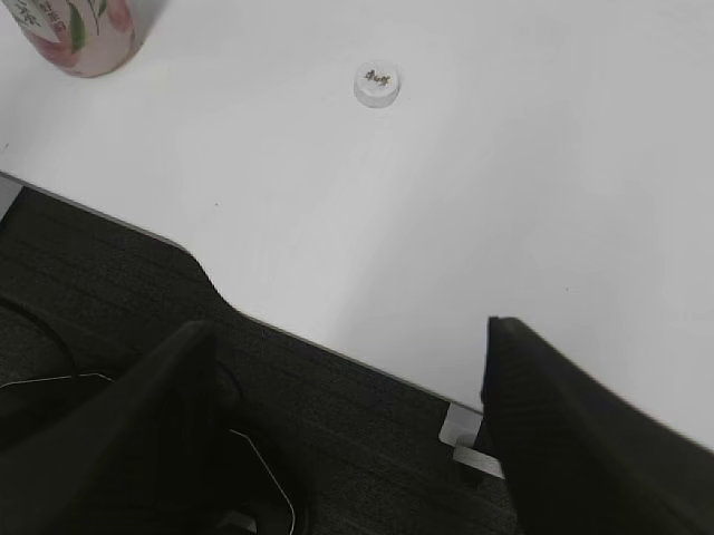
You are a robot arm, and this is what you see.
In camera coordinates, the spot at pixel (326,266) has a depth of 12.7 in.
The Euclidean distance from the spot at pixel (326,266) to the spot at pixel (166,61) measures 7.0 in.
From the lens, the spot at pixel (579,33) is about 14.7 in away.
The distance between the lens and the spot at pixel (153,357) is 3.9 in.
